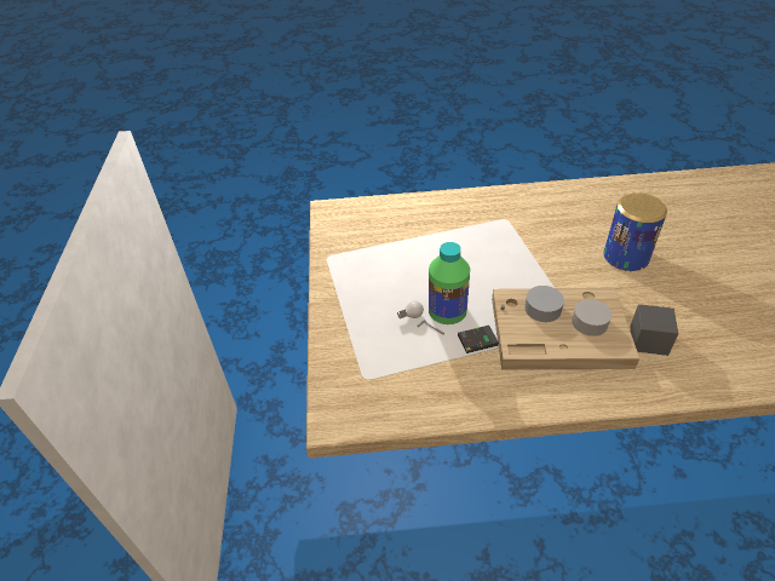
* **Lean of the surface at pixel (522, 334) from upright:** 90°
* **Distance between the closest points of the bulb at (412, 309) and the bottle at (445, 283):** 0.9 centimeters
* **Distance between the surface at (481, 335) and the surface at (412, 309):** 11.1 centimeters
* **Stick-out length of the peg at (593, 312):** 2.3 centimeters
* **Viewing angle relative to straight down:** 45°
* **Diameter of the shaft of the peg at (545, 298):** 5.4 centimeters
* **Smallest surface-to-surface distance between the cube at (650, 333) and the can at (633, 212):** 12.0 centimeters
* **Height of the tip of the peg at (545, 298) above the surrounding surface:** 2.3 centimeters
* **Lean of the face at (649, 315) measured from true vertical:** 90°
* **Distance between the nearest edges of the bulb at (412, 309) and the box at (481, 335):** 6.4 centimeters
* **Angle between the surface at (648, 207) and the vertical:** 90°
